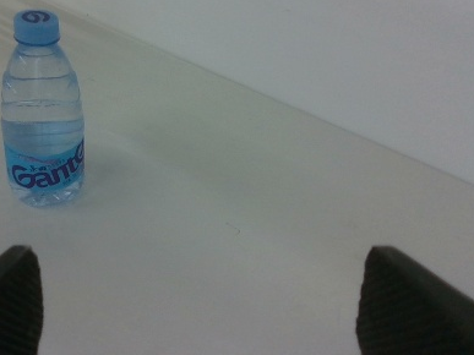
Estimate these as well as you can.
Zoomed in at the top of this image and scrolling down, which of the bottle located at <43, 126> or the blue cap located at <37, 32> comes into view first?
the blue cap
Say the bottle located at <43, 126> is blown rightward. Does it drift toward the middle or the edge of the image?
the middle
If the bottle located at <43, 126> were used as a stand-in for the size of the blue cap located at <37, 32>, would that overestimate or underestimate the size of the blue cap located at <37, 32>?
overestimate
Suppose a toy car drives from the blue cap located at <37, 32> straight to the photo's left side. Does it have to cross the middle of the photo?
no
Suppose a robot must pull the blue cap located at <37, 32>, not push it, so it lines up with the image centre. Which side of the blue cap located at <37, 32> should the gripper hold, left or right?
right
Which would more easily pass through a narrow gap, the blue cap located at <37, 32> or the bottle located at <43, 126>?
the blue cap
